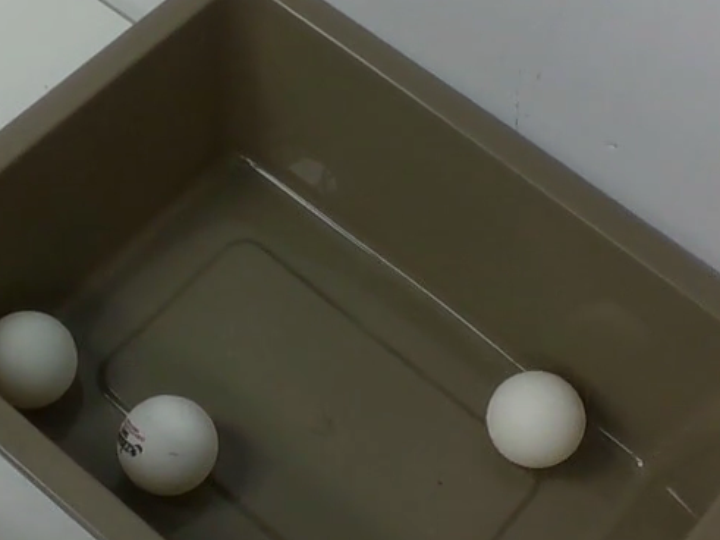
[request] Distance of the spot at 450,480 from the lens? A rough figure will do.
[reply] Looks like 56 centimeters.
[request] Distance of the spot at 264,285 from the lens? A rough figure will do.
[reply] Looks like 59 centimeters.
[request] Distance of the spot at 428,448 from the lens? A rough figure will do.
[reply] Looks like 56 centimeters.
